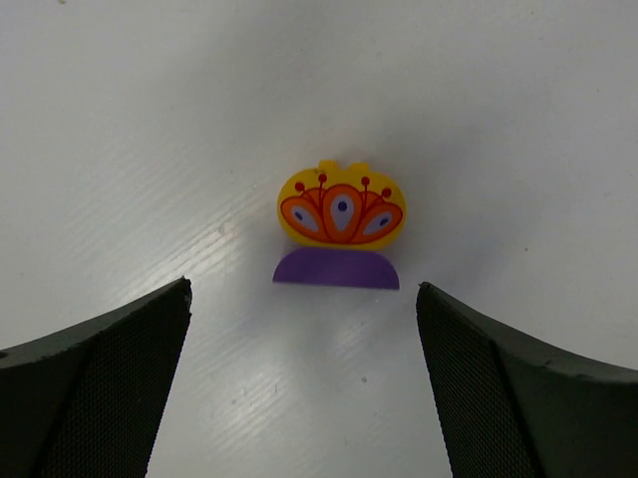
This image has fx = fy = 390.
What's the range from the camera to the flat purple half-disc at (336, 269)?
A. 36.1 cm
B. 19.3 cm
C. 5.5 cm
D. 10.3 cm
B
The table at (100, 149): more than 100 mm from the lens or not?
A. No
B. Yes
B
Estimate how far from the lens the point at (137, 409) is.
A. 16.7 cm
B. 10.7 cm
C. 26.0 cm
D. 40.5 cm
B
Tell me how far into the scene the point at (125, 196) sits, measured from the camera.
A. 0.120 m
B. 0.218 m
B
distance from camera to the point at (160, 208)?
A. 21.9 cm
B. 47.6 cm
A
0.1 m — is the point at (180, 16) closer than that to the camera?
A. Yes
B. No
B
